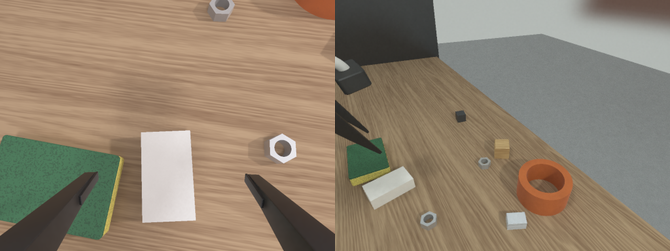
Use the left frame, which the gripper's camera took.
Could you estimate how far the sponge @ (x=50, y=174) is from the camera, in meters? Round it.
Approximately 0.20 meters.
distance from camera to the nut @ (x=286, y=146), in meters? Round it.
Approximately 0.23 meters.
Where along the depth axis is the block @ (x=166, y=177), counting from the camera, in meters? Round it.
Approximately 0.20 meters.
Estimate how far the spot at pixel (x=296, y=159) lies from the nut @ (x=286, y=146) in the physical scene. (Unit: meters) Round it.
Approximately 0.02 meters.
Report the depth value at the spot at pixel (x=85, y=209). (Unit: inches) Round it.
Approximately 8 inches.
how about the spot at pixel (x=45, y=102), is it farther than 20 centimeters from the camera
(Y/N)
Y.
